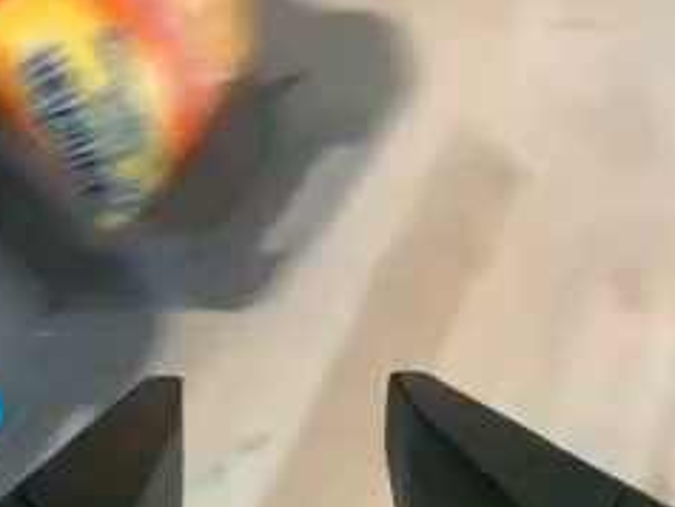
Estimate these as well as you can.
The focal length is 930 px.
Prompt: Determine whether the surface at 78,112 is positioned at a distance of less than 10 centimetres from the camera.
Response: no

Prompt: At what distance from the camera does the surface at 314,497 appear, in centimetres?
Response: Looks like 39.6 centimetres.

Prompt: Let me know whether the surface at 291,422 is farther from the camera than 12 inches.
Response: yes

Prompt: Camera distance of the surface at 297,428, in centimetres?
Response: I'd estimate 39.8 centimetres.

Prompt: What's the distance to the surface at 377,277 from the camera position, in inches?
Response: Estimated at 17.0 inches.

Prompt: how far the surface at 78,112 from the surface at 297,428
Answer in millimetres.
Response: Around 175 millimetres, point to point.

